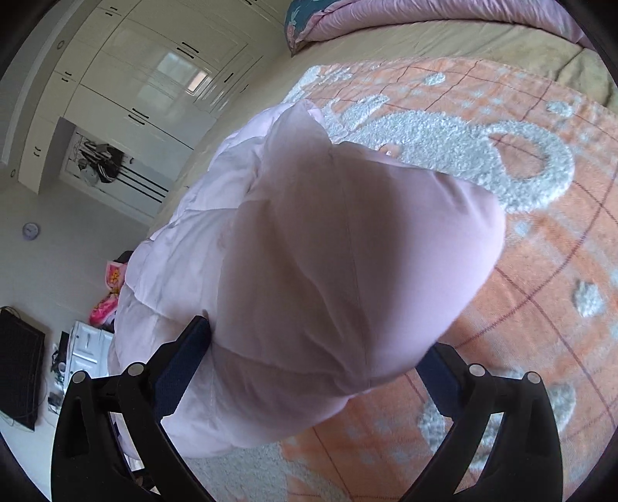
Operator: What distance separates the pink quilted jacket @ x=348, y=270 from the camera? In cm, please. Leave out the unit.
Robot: 6.9
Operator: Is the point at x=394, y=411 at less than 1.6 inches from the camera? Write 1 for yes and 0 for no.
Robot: 0
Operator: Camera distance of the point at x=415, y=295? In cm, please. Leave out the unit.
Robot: 6.1
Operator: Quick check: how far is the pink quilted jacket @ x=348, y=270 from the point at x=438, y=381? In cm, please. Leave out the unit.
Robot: 5.6
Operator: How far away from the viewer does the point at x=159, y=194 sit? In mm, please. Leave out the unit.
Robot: 2671
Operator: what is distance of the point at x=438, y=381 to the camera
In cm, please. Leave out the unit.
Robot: 6.9
